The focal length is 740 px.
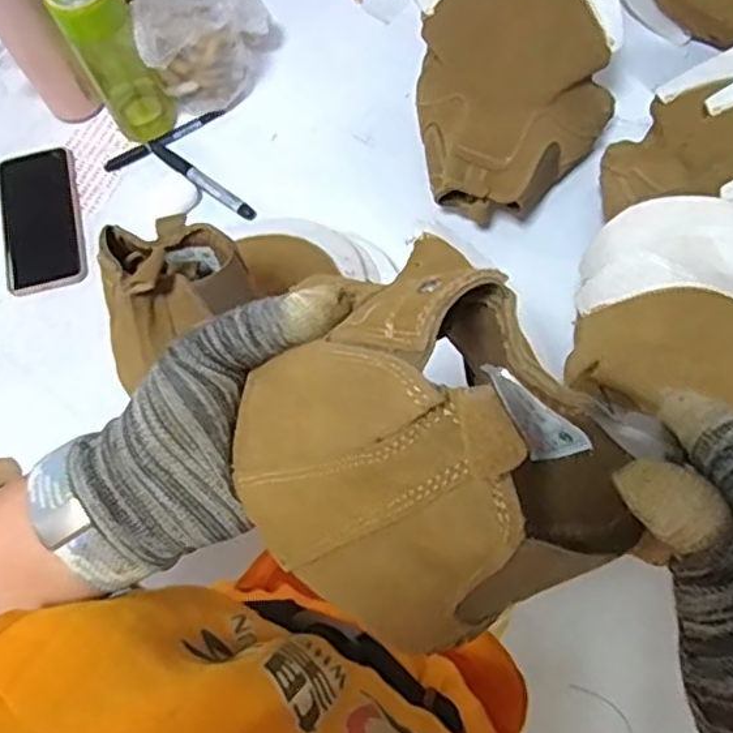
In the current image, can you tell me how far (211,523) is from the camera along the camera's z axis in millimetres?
303

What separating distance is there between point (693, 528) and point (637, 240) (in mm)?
367

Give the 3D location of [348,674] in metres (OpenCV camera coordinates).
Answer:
(-0.008, 0.145, 0.349)

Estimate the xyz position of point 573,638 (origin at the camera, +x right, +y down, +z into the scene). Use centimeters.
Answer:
(17.1, 22.4, 60.5)

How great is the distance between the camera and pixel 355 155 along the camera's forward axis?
0.812 metres

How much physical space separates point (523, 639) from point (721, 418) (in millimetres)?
463

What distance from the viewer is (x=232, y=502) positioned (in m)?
0.301

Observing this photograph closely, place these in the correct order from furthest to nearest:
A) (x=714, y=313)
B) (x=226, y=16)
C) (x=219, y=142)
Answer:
(x=219, y=142)
(x=226, y=16)
(x=714, y=313)

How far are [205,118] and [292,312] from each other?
0.629 m

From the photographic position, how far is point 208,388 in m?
0.283

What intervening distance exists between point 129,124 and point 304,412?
0.668 meters

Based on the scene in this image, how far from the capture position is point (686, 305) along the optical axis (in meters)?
0.518

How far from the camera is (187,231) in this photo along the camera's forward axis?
0.491 m

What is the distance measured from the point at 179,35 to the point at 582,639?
665 millimetres

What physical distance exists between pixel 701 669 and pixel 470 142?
1.928 ft

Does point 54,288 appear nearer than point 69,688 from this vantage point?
No

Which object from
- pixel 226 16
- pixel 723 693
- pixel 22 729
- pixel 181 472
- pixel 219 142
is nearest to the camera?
pixel 723 693

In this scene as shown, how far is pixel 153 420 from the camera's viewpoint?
0.286 meters

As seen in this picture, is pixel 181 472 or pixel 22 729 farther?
pixel 181 472

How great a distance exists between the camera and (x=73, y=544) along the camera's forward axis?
1.003 feet

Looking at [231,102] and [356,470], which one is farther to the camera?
[231,102]

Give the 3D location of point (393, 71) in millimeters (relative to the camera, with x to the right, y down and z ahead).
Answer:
(31, -335, 828)

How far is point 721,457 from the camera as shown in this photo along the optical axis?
195 mm
